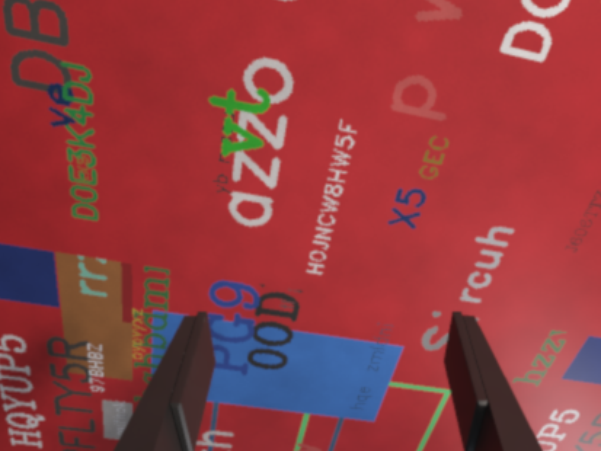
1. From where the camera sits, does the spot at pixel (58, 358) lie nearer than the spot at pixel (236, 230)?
No
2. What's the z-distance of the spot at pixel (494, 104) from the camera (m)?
In camera coordinates, the spot at pixel (494, 104) has a depth of 0.199 m.
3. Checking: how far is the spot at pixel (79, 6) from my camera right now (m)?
The distance between the camera and the spot at pixel (79, 6) comes out to 0.191 m.
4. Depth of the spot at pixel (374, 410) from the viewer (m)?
The spot at pixel (374, 410) sits 0.295 m from the camera.
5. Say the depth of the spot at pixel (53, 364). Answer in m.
As far as I can tell, the spot at pixel (53, 364) is 0.284 m from the camera.
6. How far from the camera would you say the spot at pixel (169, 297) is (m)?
Looking through the camera, the spot at pixel (169, 297) is about 0.257 m away.
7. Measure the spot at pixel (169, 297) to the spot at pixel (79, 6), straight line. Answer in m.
distance from the spot at pixel (169, 297) to the spot at pixel (79, 6) is roughly 0.127 m
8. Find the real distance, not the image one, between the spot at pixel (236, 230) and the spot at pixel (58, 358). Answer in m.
The spot at pixel (236, 230) and the spot at pixel (58, 358) are 0.125 m apart.
